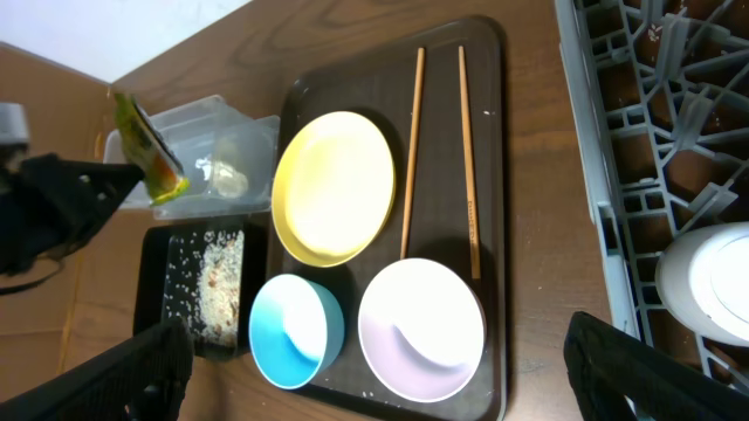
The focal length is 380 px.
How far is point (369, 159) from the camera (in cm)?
43.6
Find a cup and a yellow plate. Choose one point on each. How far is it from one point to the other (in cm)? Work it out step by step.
Cup: at (297, 329), depth ≈ 45.5 cm
Yellow plate: at (334, 186), depth ≈ 46.0 cm
Offset in the image plane ≈ 17.7 cm
Depth offset = 46.0 - 45.5 = 0.5 cm
Total distance = √(offset in the image plane² + depth offset²) = √(17.7² + 0.5²) = 17.7 cm
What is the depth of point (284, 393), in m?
0.458
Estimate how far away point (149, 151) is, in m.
0.379
